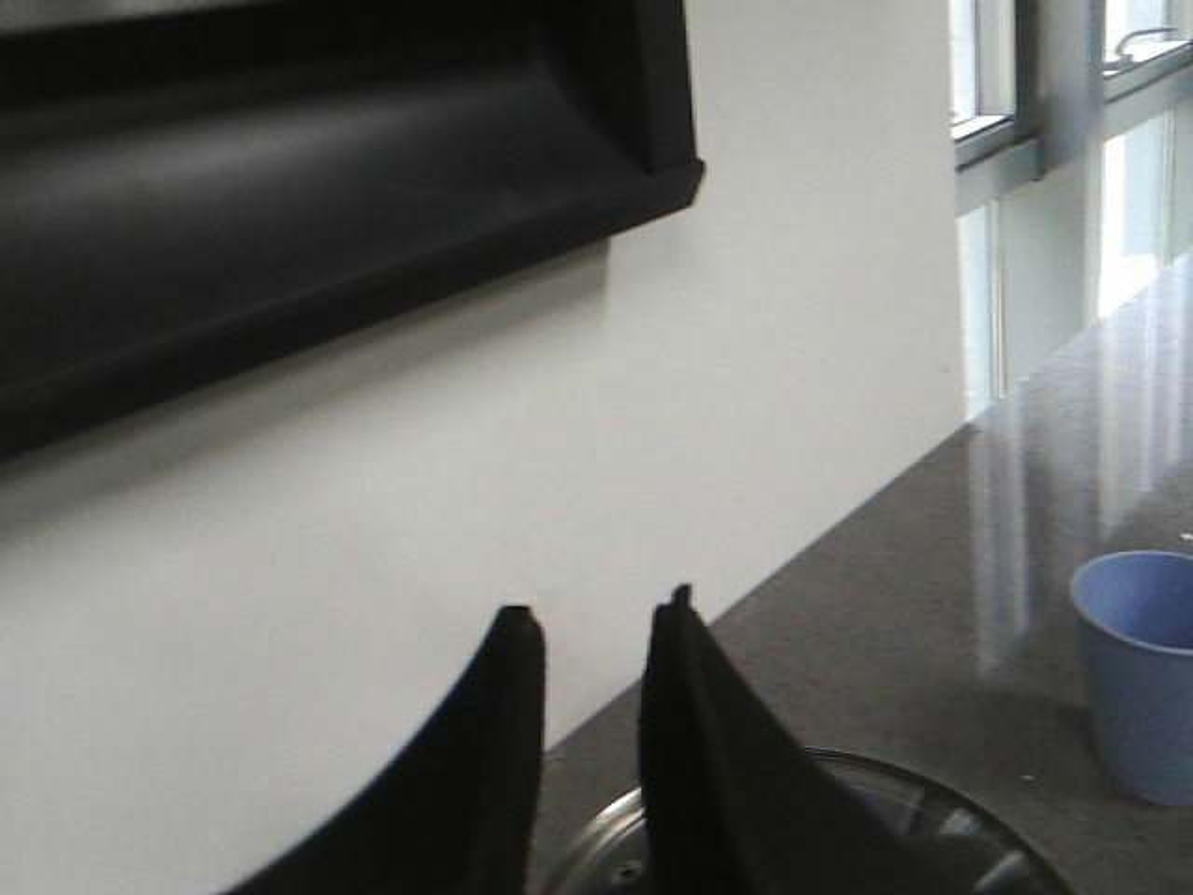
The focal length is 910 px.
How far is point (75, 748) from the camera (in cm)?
38.3
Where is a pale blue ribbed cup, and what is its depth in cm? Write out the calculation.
Position in the image: (1132, 597)
Edges: (1132, 552), (1132, 791)
Apparent size = 791 - 552 = 239 px
Actual size ≈ 11.7 cm
Distance = focal length · actual size / apparent size = 910 · 11.7 / 239 = 44.5 cm
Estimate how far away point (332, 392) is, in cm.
43.8
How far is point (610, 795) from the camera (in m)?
0.53
